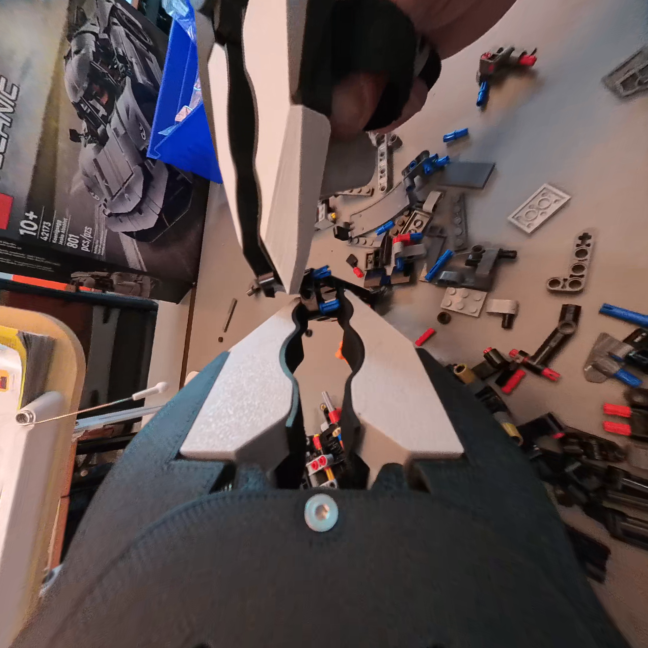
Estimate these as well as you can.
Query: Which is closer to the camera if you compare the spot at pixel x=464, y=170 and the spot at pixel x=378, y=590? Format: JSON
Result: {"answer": "spot at pixel x=378, y=590"}
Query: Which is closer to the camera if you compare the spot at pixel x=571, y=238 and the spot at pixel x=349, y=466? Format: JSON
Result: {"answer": "spot at pixel x=571, y=238"}
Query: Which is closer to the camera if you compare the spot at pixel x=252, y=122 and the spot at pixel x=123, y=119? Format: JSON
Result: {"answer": "spot at pixel x=252, y=122"}
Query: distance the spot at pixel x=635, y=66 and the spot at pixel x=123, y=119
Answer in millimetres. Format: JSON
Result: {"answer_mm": 531}
